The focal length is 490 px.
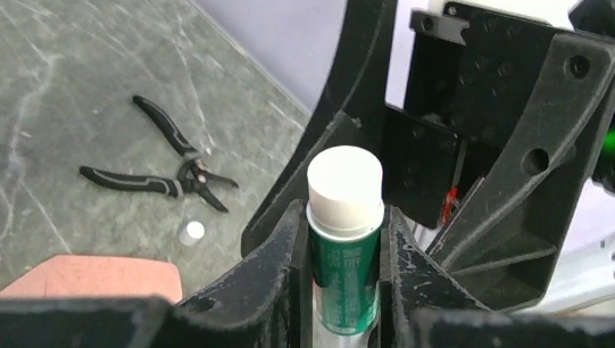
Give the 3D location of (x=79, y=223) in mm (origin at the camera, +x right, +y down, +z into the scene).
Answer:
(-218, 47, 508)

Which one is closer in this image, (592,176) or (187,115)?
(592,176)

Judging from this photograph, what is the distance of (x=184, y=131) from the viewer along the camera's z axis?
64.0cm

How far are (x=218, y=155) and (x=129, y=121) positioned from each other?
114 millimetres

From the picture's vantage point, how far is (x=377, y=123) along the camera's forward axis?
0.218 meters

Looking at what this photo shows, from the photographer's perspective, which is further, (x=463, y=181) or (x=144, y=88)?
(x=144, y=88)

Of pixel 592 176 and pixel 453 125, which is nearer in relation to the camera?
pixel 453 125

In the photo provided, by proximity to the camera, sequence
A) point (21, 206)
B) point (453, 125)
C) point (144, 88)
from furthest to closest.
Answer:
point (144, 88)
point (21, 206)
point (453, 125)

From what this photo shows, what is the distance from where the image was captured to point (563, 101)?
0.151 meters

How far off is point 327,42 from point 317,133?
610 mm

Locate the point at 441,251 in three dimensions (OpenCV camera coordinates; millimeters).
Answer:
(43, 25, 152)

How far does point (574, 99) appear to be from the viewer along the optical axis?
0.486 feet

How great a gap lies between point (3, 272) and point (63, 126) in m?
0.165

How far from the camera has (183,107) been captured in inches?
25.95

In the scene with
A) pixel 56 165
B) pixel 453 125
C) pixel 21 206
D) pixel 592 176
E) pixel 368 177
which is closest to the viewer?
pixel 368 177

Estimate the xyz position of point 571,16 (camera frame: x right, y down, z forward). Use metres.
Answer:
(0.130, -0.078, 0.224)

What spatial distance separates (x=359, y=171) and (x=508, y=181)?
6.7 centimetres

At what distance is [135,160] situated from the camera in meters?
0.578

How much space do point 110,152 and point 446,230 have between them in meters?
0.486

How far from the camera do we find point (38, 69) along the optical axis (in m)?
0.569

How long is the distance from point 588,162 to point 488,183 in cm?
3.8

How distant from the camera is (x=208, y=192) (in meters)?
0.606

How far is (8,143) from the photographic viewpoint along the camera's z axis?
510mm
